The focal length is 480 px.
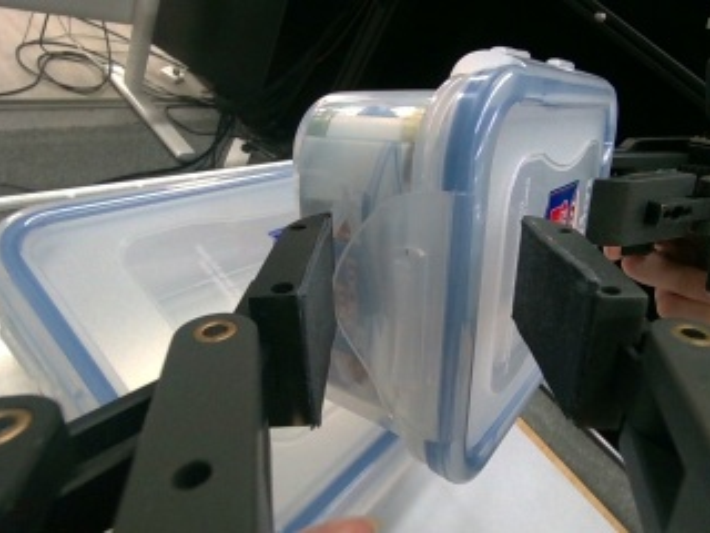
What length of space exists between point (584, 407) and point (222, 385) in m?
0.062

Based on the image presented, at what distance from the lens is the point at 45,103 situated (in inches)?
62.58

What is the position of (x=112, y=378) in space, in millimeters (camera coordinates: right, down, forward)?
(-61, 28, 127)

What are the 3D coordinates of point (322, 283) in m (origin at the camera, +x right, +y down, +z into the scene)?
(-0.007, 0.003, 0.102)

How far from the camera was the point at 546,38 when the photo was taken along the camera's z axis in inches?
42.71

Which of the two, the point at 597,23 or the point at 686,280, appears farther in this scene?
the point at 597,23

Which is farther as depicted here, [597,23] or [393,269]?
[597,23]

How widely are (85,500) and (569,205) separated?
0.163m

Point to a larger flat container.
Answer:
(134, 276)

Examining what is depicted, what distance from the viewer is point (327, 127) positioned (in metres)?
0.132

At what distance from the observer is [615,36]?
0.976 meters

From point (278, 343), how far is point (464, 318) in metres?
0.047

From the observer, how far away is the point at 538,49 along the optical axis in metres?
1.108

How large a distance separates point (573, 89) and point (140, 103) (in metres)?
1.903

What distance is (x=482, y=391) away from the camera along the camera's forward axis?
0.140m

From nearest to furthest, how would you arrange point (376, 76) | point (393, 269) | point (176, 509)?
point (176, 509), point (393, 269), point (376, 76)

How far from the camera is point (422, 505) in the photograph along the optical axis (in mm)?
442

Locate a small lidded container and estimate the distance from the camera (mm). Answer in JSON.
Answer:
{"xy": [458, 254], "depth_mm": 103}

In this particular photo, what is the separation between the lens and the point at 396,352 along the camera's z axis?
0.128m
